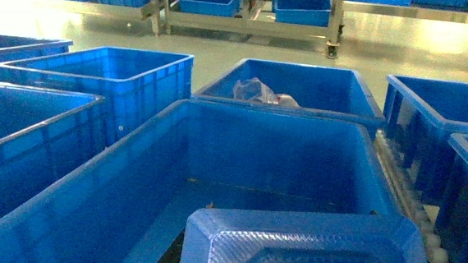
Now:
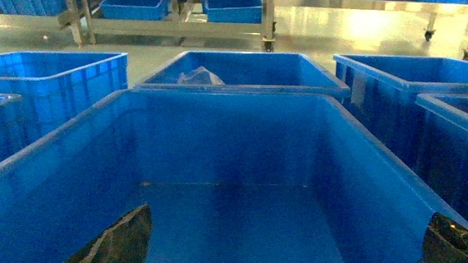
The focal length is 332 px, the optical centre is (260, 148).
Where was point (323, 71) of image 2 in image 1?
[368, 95]
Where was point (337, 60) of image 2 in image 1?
[390, 82]
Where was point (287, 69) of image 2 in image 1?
[338, 85]
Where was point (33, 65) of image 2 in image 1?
[116, 59]
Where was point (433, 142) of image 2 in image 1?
[459, 183]
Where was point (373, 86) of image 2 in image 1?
[415, 115]
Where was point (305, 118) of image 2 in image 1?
[338, 143]
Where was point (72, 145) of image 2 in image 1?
[138, 149]
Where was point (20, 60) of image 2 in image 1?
[107, 54]
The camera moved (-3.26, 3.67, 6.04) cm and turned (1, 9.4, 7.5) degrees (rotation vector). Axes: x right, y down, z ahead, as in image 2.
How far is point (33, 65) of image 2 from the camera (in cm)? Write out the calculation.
Same point in image 1: (116, 59)
Lens distortion: small
Corrected for the turn = (116, 59) rotated by (-1, -9.4, -7.5) degrees = (35, 82)
Shift in y = 82 - 65 = 17 px
Pixels from centre = 82 - 148 = -66 px
Depth = (focal length * move down - pixels from centre * move ahead) / shift = (332 * 3.67 - (-66) * 6.04) / 17 = (1218.44 - (-398.64)) / 17 = 1617.08 / 17 = 95.1 cm
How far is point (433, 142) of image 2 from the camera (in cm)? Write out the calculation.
Same point in image 1: (459, 183)
Lens distortion: small
Corrected for the turn = (459, 183) rotated by (-1, -9.4, -7.5) degrees = (394, 165)
Shift in x = 394 - 433 = -39 px
Pixels from centre = 394 - 260 = 134 px
Depth = (focal length * move right - pixels from centre * move ahead) / shift = (332 * (-3.26) - 134 * 6.04) / (-39) = (-1082.32 - 809.36) / (-39) = -1891.68 / (-39) = 48.5 cm
